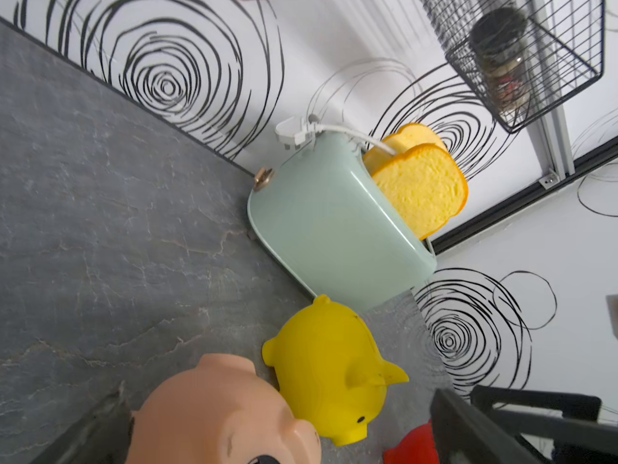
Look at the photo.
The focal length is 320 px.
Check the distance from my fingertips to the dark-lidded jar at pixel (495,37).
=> 32.4cm
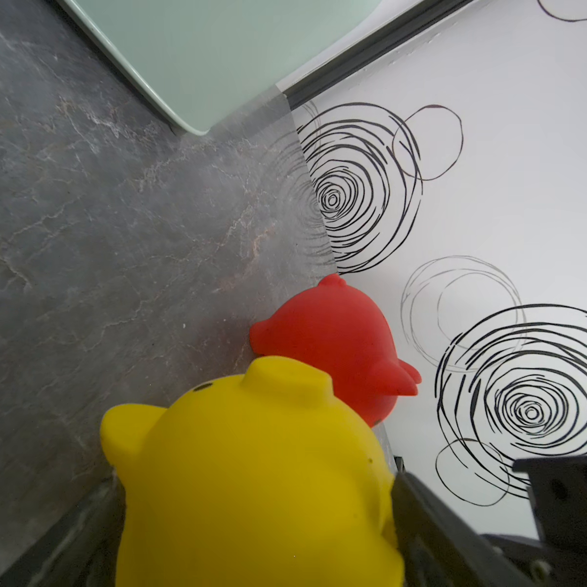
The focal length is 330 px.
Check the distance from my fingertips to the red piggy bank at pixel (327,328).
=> 15.5cm
